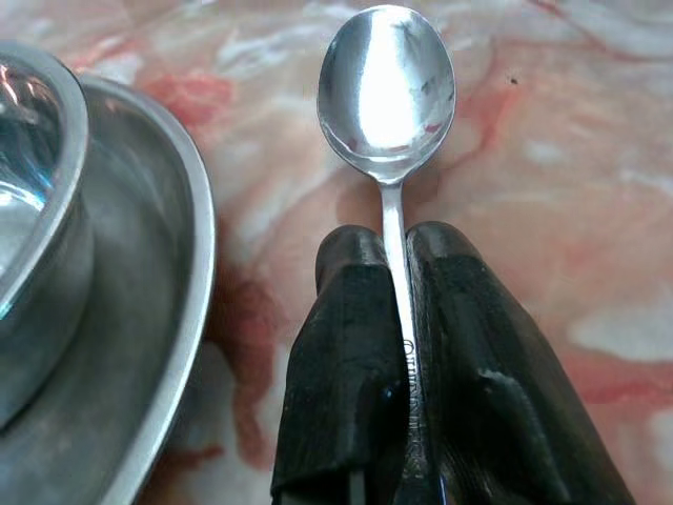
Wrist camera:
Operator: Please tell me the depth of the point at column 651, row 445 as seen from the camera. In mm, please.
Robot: The point at column 651, row 445 sits about 89 mm away.
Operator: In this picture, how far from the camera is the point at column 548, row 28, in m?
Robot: Looks like 0.185 m.
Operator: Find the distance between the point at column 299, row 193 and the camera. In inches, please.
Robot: Its depth is about 5.5 in.
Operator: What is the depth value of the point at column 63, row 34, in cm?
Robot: Approximately 23.7 cm.
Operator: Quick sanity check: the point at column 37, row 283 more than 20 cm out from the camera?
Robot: no
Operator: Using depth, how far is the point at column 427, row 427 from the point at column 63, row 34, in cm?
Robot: 27.8 cm or so.
